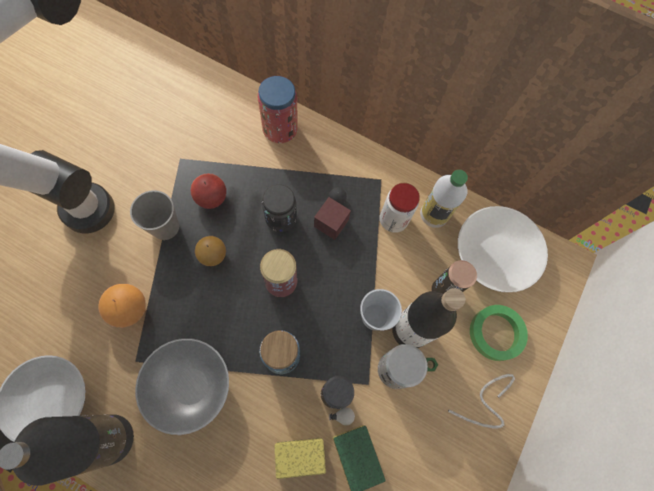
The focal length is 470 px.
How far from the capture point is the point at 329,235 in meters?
1.010

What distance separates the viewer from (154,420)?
840mm

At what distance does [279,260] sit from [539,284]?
56.3 centimetres

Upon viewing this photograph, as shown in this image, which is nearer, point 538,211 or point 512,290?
point 512,290

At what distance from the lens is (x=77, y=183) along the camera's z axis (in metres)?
0.868

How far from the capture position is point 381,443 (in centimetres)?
89.1

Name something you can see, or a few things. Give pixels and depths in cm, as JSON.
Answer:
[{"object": "block", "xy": [331, 218], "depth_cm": 97.3}, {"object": "sponge", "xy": [299, 458], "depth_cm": 83.9}, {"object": "can", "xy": [279, 272], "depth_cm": 86.1}]

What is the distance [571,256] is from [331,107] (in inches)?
29.26

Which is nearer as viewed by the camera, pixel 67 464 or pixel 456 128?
pixel 67 464

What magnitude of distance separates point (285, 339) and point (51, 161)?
1.714 feet

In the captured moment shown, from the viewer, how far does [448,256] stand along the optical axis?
1019 millimetres

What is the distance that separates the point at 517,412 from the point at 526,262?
1.016ft

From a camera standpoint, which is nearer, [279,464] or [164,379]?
[279,464]

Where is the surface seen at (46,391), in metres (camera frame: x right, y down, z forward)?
(-0.531, 0.276, 0.891)

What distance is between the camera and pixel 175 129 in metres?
1.090

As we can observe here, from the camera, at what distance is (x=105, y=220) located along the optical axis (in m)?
0.991

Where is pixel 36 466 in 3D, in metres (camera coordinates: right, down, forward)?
(-0.375, 0.285, 0.608)

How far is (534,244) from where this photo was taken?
1.011 meters
